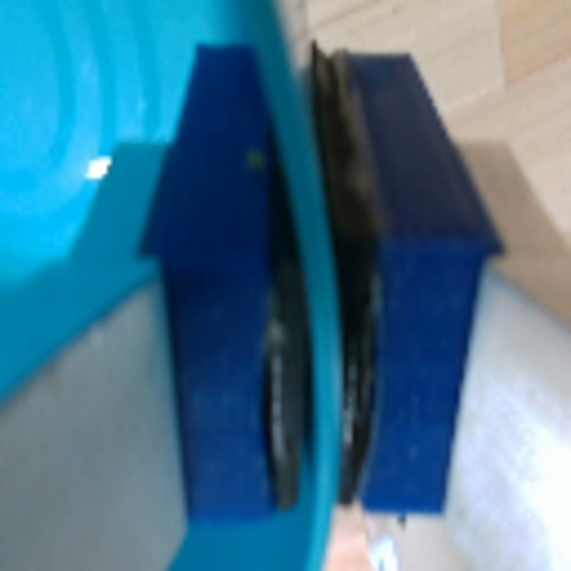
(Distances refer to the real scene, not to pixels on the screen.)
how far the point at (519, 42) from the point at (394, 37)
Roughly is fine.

4 centimetres.

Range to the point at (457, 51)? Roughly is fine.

19 centimetres.

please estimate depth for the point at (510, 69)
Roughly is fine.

20 centimetres.

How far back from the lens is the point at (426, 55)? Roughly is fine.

19 centimetres.

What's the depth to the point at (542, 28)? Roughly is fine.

19 centimetres.

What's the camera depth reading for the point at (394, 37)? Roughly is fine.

19 centimetres.

